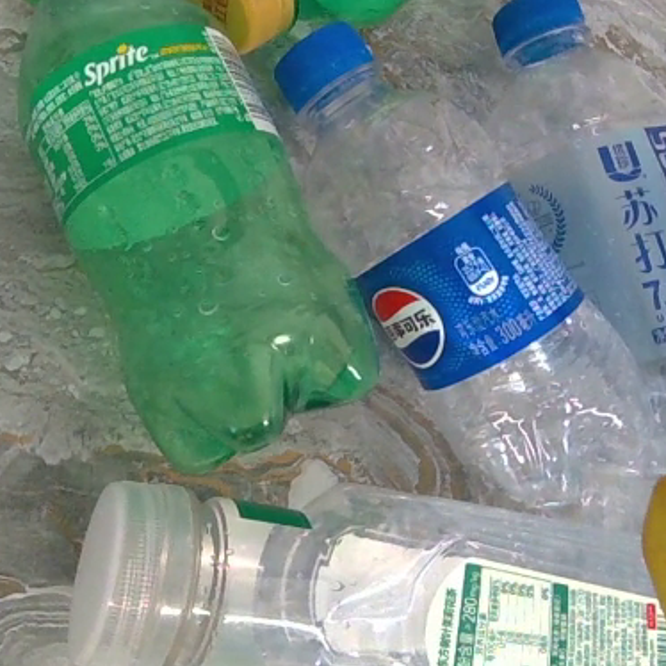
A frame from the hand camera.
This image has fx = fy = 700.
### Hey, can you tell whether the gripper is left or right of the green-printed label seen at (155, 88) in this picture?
Right.

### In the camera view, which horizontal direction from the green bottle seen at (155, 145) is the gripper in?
Right.

